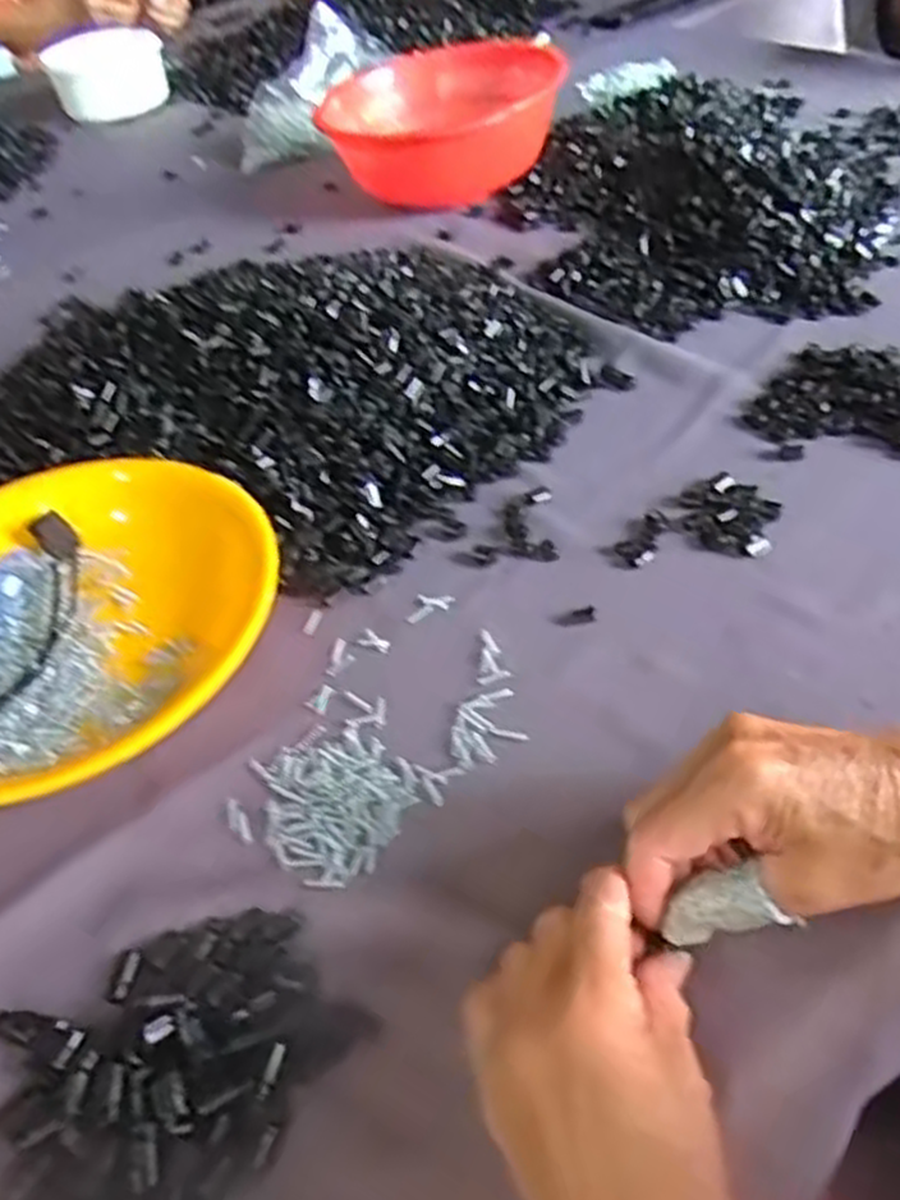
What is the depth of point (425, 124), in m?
0.840
